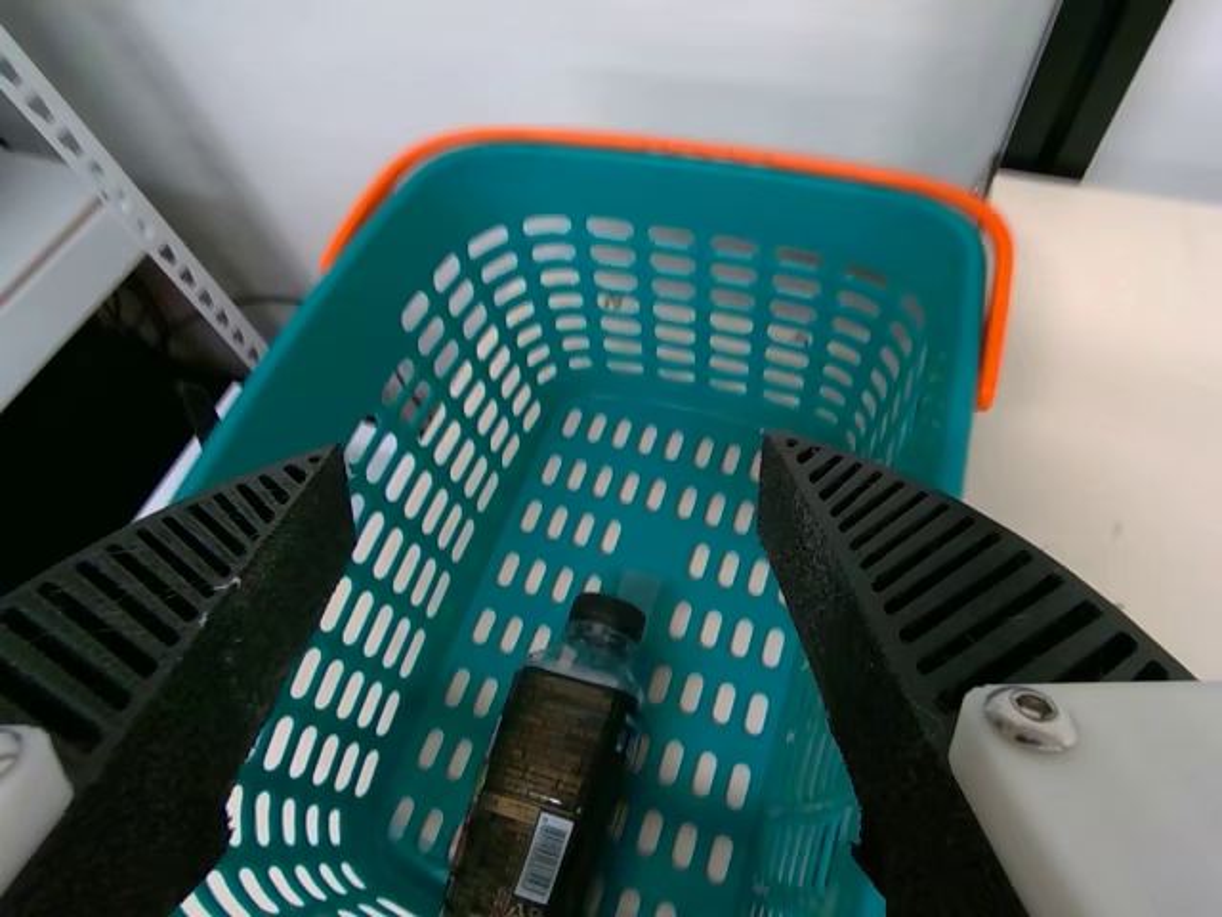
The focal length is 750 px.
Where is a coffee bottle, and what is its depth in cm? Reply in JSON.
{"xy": [543, 782], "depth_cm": 33.3}
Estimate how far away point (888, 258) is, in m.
0.320
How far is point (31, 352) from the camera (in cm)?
62.5
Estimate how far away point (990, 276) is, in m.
0.275
